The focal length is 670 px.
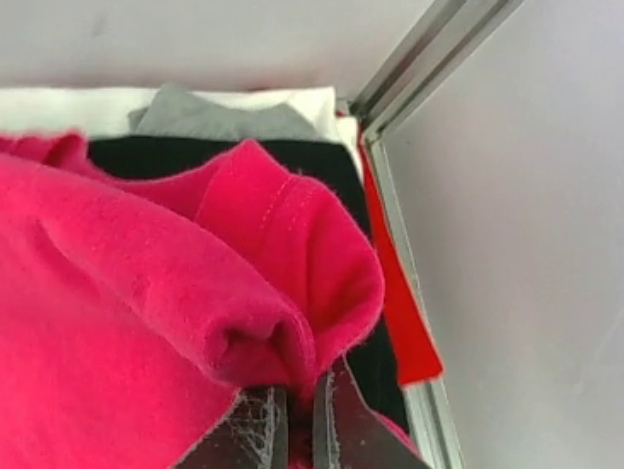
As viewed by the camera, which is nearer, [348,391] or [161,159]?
[348,391]

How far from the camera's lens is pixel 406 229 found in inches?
21.36

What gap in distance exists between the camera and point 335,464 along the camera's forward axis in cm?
8.3

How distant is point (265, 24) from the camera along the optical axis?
42.0cm

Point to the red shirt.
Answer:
[198,294]

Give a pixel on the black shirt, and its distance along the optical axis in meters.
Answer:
(171,161), 0.353 meters

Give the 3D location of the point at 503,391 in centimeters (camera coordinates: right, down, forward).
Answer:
(13.2, 10.8, 45.3)

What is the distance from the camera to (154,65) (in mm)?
434

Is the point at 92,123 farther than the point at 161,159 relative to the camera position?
Yes

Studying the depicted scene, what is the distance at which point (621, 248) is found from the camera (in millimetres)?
352

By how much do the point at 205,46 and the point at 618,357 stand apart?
30.6 cm

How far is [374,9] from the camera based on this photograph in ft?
1.41

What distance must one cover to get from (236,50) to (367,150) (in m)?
0.16

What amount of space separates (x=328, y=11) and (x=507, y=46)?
11.2 cm

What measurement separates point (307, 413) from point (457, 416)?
428mm

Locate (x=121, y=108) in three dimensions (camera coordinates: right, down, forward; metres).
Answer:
(-0.117, -0.077, 0.415)

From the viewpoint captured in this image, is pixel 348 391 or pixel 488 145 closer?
pixel 348 391

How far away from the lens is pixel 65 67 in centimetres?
41.2

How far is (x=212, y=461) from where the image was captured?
85 millimetres
